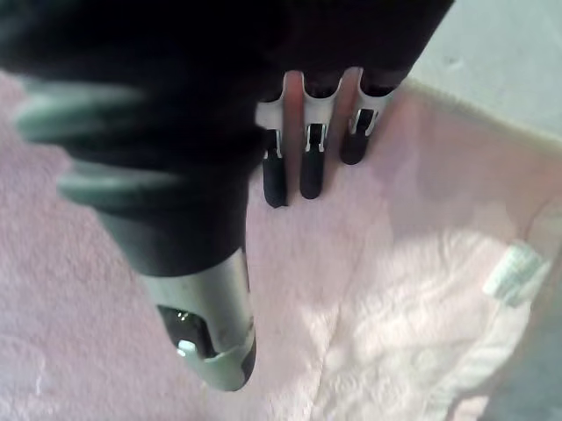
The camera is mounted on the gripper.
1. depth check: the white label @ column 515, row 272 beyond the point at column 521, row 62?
Yes.
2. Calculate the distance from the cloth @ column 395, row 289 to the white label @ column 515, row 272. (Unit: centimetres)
8.1 cm.
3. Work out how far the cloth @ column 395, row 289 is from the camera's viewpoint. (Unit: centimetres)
18.7 cm.
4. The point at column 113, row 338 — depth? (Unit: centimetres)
20.7 cm.
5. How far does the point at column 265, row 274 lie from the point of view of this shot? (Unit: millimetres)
188 mm.
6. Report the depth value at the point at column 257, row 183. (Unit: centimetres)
17.1 cm.
